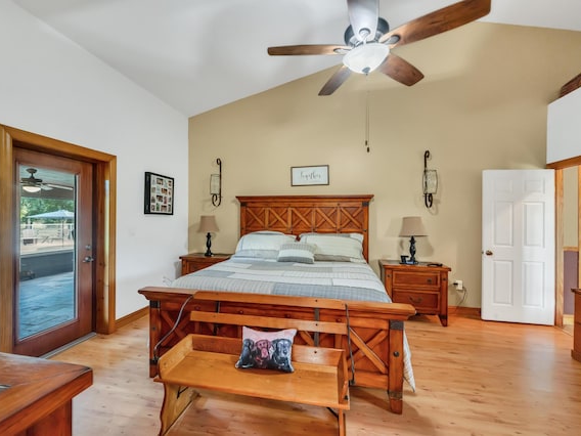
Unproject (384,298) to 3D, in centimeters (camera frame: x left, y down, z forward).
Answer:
(-69, 60, 203)

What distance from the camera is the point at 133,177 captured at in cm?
334

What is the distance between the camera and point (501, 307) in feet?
11.5

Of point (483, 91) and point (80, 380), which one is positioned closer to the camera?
point (80, 380)

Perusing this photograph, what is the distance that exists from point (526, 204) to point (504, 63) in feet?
6.18

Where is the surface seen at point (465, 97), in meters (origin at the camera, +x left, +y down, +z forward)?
(-2.38, -1.64, 3.74)

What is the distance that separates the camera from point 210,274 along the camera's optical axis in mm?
2456

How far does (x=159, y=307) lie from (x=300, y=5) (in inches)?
123

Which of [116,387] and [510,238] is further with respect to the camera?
[510,238]

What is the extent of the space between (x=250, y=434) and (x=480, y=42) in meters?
5.06

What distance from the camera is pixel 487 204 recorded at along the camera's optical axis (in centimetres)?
355

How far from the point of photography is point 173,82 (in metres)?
3.47

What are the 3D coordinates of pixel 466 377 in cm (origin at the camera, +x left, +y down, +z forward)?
(-148, 134, 231)

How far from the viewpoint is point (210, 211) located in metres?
4.47

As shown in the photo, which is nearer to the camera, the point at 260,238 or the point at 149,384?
the point at 149,384

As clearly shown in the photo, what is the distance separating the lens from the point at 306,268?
9.24ft

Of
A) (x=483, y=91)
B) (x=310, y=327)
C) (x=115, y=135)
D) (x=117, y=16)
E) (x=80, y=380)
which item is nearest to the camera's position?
(x=80, y=380)

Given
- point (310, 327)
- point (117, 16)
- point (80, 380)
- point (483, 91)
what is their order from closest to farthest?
point (80, 380)
point (310, 327)
point (117, 16)
point (483, 91)

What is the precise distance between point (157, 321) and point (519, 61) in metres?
5.21

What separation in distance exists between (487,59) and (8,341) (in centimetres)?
597

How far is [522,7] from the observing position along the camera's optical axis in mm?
3281

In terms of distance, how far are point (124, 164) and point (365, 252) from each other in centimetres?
335

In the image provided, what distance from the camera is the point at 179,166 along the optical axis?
429 cm
